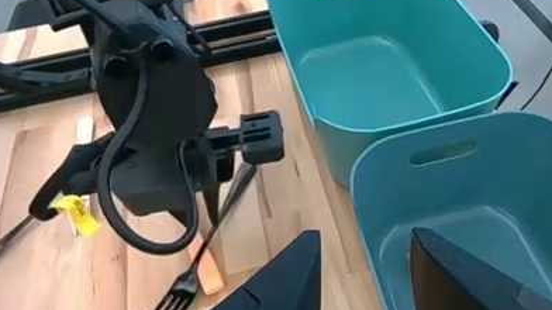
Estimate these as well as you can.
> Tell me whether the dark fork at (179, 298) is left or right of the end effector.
left
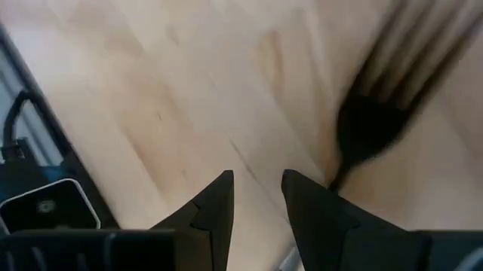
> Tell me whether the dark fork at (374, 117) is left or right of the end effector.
right
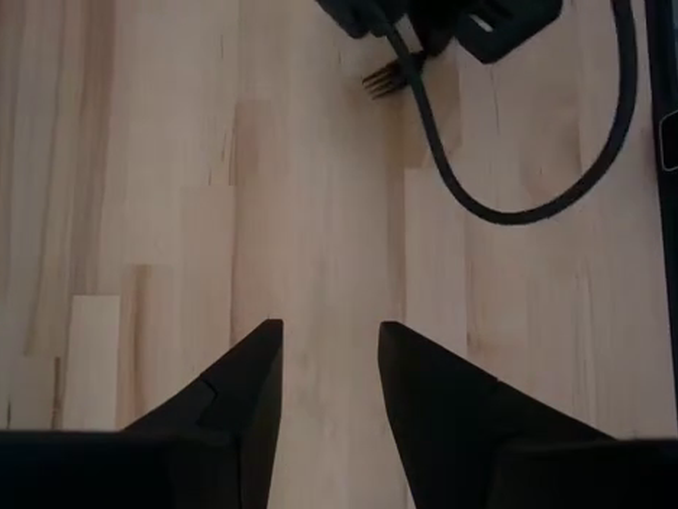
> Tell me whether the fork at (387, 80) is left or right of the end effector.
right
